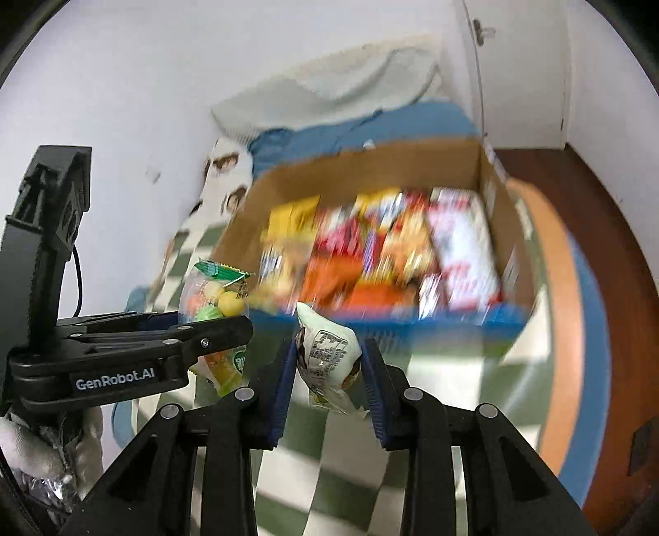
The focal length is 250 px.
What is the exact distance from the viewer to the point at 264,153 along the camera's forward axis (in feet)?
4.42

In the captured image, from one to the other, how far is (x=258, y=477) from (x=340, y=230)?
13.76 inches

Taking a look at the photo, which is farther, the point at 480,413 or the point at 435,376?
the point at 435,376

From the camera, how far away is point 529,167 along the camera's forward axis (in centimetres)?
118.3

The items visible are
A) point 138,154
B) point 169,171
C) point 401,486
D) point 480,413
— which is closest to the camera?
point 480,413

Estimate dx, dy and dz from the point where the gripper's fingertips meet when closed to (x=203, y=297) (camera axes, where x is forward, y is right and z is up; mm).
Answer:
(11, -74, 26)

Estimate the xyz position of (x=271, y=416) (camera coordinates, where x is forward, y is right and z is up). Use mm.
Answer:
(71, -17, -43)

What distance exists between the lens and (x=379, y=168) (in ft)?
1.10

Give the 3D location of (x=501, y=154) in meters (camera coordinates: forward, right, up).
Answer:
(1.323, 1.246, 0.885)

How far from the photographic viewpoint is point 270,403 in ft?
0.25

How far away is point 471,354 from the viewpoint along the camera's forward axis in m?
0.22

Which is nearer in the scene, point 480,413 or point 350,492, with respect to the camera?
point 480,413

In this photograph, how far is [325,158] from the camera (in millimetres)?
341

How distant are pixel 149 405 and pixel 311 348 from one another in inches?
19.28

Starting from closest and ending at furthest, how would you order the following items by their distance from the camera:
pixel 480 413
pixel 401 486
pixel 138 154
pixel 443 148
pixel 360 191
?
1. pixel 480 413
2. pixel 401 486
3. pixel 443 148
4. pixel 360 191
5. pixel 138 154

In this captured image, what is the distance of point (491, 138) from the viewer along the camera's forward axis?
1.32 metres

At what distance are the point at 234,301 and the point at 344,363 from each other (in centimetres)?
7.6

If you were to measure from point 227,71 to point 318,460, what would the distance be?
1.81 m

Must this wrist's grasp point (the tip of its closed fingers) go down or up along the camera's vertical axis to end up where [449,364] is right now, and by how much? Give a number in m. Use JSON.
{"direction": "down", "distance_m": 0.051}

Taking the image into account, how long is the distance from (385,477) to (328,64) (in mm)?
1647

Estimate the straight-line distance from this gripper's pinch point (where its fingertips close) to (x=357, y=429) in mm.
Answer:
163

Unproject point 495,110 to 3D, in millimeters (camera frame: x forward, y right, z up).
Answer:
(1129, 1128, 1123)

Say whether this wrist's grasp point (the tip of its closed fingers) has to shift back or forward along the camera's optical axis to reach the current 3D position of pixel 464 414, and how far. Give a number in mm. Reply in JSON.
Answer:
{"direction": "back", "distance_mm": 64}

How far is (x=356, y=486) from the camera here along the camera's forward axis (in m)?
0.20

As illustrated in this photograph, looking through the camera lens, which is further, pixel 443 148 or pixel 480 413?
pixel 443 148

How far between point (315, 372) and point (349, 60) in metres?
1.55

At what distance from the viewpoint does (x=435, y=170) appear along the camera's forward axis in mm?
311
